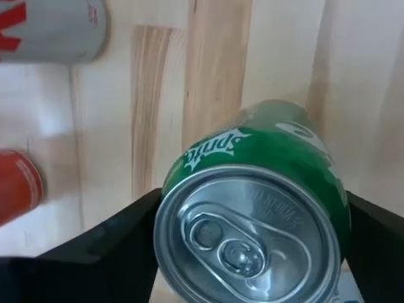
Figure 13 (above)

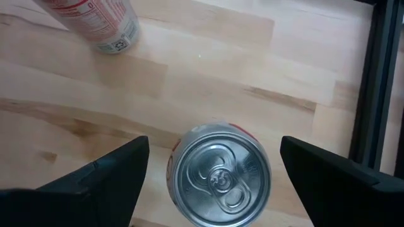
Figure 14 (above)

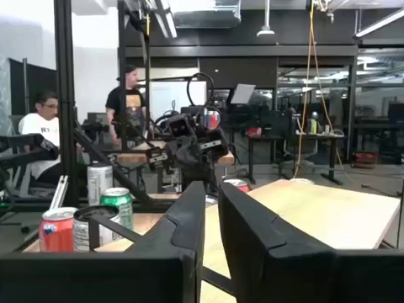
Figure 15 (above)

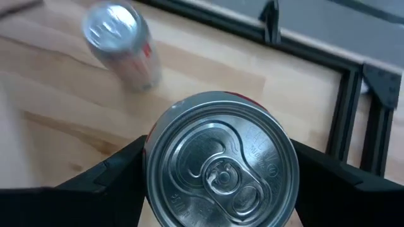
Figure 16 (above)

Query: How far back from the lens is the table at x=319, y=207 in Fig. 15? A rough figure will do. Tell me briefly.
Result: Close to 35 centimetres.
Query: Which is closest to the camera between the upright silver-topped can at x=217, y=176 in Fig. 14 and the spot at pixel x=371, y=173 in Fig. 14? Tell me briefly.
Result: The spot at pixel x=371, y=173 in Fig. 14 is nearer the lens.
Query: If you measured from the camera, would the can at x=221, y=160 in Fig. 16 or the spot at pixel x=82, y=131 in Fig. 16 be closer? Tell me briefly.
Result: The nearer one is the can at x=221, y=160 in Fig. 16.
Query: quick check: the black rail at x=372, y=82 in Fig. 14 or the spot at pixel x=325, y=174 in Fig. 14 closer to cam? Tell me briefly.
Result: The spot at pixel x=325, y=174 in Fig. 14, I think.
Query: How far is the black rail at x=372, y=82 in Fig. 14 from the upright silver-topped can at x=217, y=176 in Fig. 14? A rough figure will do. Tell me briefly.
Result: It comes to 23 centimetres.
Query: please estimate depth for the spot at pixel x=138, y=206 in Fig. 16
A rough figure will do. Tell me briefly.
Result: 8 centimetres, roughly.
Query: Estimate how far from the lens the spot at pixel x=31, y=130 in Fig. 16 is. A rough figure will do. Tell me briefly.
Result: Close to 29 centimetres.
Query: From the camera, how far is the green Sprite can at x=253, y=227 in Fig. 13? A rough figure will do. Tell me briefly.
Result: I'd say 8 centimetres.
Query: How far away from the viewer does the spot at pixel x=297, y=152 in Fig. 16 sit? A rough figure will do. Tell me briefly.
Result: 9 centimetres from the camera.
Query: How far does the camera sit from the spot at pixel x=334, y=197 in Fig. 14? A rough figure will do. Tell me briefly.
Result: It's about 7 centimetres away.
